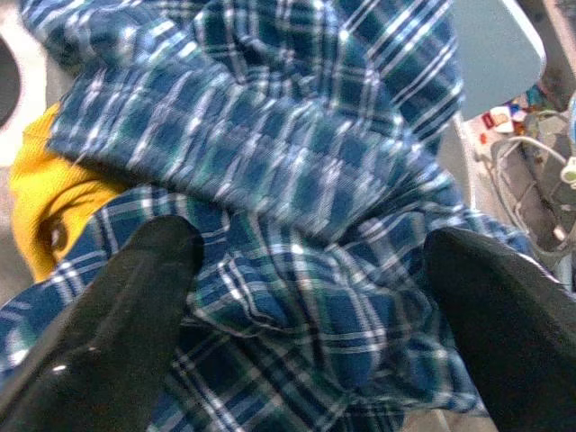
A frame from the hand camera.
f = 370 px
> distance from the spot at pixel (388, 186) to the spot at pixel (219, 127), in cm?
5.3
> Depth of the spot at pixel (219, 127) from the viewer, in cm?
10.8
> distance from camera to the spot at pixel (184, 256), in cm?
8.2
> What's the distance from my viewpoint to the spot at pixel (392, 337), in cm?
9.9
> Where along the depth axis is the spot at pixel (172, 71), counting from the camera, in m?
0.111
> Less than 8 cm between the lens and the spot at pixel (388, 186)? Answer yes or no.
No.
